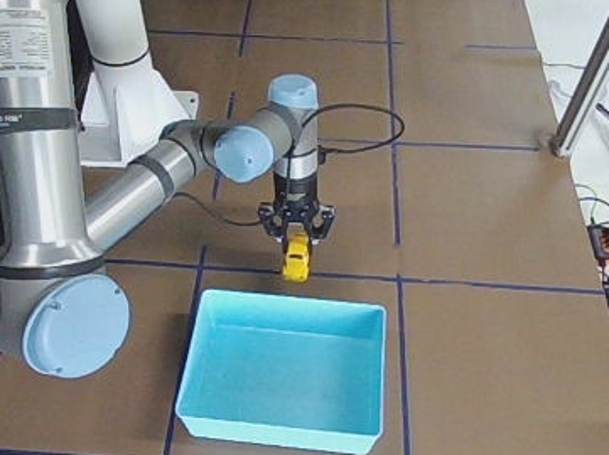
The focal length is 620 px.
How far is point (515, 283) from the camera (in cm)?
123.1
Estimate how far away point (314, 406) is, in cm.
107.3
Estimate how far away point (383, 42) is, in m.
1.699
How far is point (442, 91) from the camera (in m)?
1.578
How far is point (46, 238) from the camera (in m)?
0.646
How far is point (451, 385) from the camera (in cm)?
110.8
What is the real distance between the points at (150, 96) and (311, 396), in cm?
76.0
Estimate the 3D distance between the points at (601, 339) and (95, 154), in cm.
112.6
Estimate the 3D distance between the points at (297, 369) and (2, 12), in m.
0.725
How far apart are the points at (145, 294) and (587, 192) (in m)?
1.067
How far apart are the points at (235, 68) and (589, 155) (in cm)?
93.9
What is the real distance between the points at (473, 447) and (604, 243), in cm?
63.5
